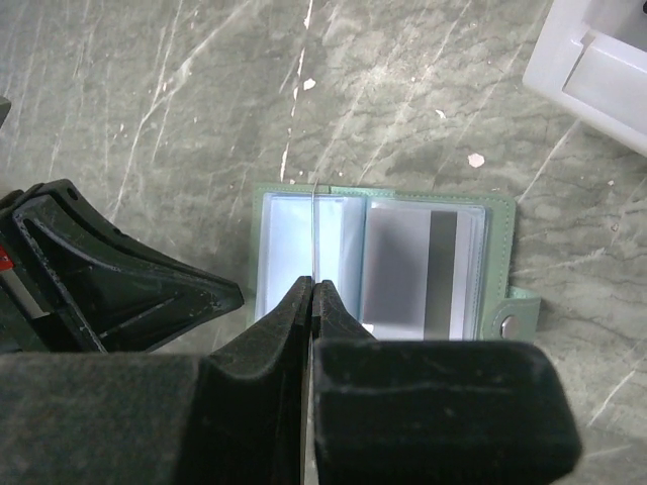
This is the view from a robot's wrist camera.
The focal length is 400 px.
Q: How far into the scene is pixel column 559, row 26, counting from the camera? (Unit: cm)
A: Maybe 12.7 cm.
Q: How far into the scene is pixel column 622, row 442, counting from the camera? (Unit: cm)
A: Maybe 16.2 cm.
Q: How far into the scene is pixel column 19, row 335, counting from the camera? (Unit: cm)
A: Maybe 18.9 cm.
